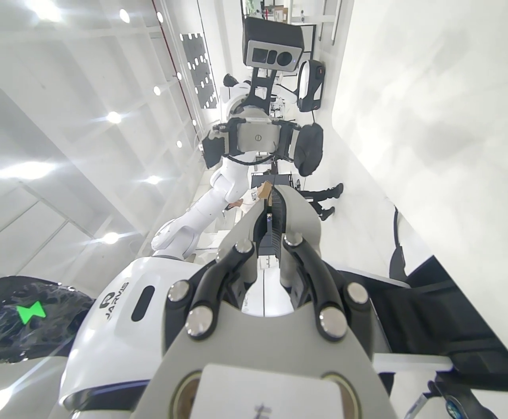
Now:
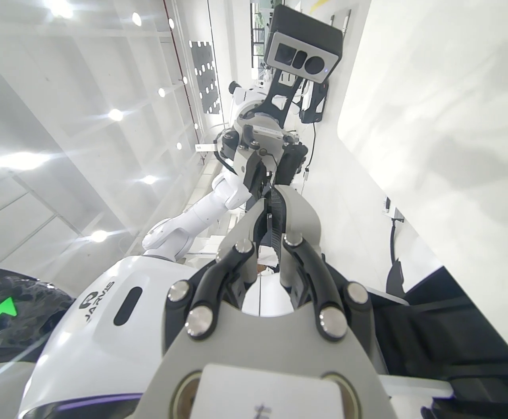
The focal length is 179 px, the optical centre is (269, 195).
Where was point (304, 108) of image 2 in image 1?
[301, 96]
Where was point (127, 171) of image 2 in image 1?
[131, 173]
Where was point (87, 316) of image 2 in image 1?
[107, 314]
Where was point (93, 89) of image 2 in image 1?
[89, 93]
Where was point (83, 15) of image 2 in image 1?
[72, 18]
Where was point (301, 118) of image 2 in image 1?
[299, 107]
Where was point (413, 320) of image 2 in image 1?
[414, 302]
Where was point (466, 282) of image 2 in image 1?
[451, 266]
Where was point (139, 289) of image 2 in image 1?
[152, 287]
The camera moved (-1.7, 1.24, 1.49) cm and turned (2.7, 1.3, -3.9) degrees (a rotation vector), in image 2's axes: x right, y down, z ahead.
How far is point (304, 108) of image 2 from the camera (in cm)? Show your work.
Match in image 1: (301, 96)
Lens distortion: small
Without the rotation = (301, 96) rotated by (-2.7, -1.3, 3.9) degrees = (302, 109)
Shift in x = 302 - 304 = -2 px, too small to triangulate
Depth ≈ 274.4 cm
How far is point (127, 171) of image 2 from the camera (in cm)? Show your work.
Match in image 1: (131, 173)
Lens distortion: small
Without the rotation = (131, 173) rotated by (-2.7, -1.3, 3.9) degrees = (127, 172)
Shift in y = 172 - 171 = 1 px, too small to triangulate
Depth ≈ 467.3 cm
